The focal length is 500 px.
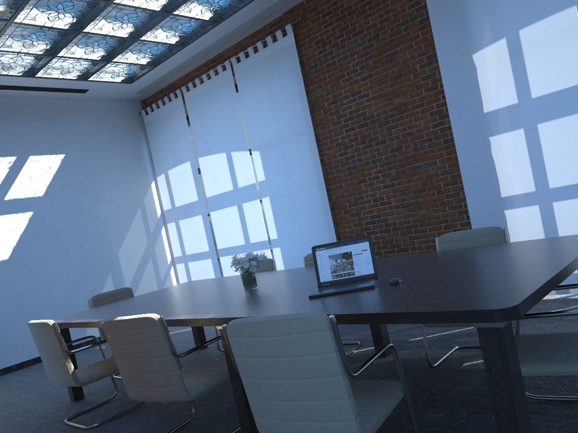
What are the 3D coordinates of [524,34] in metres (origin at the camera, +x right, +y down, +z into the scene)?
(2.21, -1.90, 4.69)

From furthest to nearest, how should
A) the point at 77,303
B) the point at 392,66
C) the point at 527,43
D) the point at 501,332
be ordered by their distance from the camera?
the point at 77,303, the point at 392,66, the point at 527,43, the point at 501,332

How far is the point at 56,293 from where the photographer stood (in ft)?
25.2

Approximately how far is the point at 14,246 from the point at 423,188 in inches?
229

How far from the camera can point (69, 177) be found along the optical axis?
8.05m

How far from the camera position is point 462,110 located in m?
5.20

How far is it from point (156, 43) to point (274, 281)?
14.0 feet

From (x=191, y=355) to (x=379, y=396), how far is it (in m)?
3.83

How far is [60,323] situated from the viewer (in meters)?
4.54

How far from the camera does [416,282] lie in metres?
2.72

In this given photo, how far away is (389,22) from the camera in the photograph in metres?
5.66

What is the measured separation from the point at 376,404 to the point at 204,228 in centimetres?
651

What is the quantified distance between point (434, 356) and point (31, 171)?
21.6ft

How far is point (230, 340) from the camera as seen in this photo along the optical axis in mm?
2164

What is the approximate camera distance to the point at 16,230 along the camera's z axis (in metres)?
7.37

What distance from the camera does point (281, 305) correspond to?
2.92m

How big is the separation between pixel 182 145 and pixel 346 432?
7.16 m

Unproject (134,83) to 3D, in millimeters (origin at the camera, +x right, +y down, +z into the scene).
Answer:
(-2522, -2498, 8143)

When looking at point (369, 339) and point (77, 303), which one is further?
point (77, 303)

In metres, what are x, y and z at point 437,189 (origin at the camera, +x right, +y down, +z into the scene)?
(1.67, -0.53, 5.60)

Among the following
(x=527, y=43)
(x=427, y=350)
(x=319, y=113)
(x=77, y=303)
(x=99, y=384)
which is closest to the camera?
(x=427, y=350)

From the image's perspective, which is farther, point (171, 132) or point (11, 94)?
point (171, 132)

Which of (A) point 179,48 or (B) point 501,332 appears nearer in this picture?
(B) point 501,332
